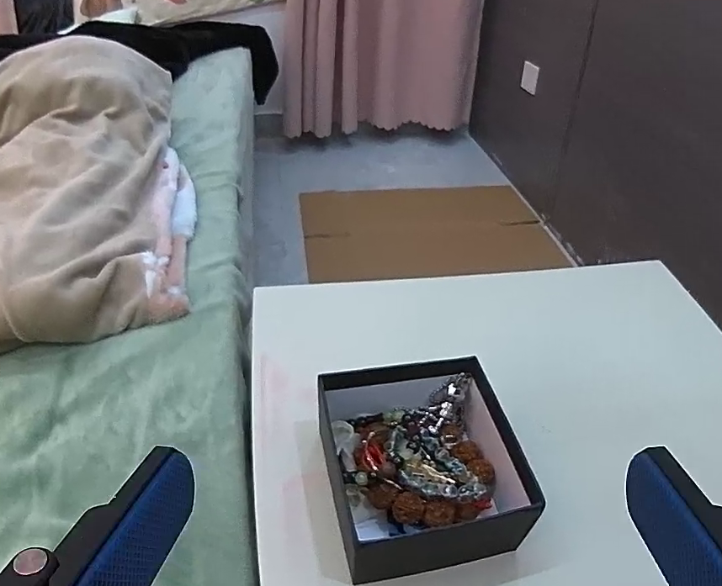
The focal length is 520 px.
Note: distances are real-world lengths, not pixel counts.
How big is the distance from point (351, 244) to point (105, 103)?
794 millimetres

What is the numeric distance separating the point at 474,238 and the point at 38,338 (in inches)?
45.53

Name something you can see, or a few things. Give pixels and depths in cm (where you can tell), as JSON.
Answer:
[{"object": "black open box", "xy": [437, 527]}, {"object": "white table", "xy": [614, 355], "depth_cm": 40.5}]

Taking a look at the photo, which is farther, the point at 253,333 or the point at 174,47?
the point at 174,47

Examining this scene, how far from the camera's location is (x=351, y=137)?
1.861 meters

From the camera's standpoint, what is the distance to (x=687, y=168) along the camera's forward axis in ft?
2.714

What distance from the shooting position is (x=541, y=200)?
4.713ft

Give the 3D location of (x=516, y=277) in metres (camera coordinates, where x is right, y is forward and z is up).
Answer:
(0.150, 0.488, 0.016)

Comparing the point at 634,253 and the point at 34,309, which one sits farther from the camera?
the point at 634,253

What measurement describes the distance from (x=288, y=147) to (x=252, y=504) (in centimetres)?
160.8

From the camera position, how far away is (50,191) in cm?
47.5

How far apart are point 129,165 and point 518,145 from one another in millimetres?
1282

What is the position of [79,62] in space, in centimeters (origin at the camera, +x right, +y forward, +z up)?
(-40.5, 60.4, 32.3)

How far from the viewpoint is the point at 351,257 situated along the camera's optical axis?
127.6 centimetres

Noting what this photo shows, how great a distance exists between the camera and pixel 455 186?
62.56 inches

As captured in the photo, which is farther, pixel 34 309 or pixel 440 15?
pixel 440 15

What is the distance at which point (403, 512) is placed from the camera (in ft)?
0.874

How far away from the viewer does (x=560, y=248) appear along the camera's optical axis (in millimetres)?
1330
